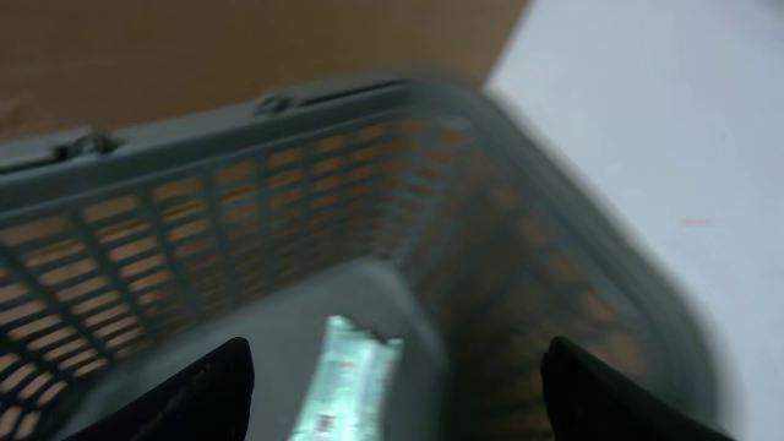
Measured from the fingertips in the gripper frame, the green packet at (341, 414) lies 4.9 cm to the left, 24.6 cm down and 17.6 cm forward.
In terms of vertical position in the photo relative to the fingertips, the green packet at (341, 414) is further down.
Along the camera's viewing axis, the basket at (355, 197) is 36.7 cm out.
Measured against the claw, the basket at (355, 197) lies left.
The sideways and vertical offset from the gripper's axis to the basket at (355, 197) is 3.6 cm to the left and 7.0 cm down.
